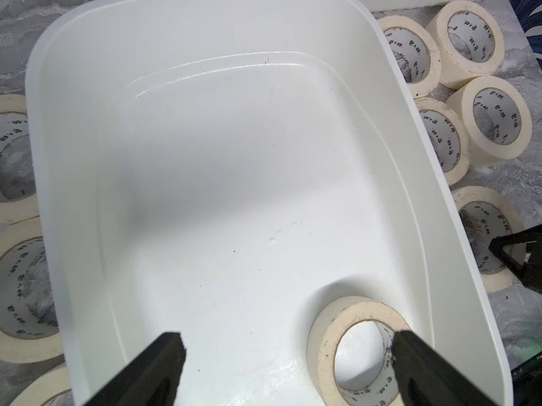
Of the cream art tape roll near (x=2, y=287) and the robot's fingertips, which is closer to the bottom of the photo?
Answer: the robot's fingertips
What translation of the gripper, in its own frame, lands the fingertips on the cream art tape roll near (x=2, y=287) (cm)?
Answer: 25.1 left, 6.9 down and 10.2 forward
